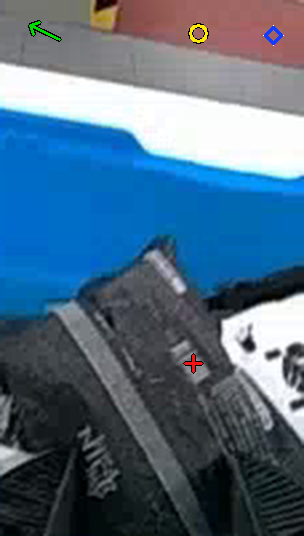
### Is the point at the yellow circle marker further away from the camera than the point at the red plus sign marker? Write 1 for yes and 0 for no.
1

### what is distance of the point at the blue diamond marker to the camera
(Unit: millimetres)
The camera is 2681 mm from the point at the blue diamond marker.

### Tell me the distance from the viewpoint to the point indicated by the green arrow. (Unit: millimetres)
Close to 2119 mm.

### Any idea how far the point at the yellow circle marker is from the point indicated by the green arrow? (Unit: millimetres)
Straight line: 772 mm.

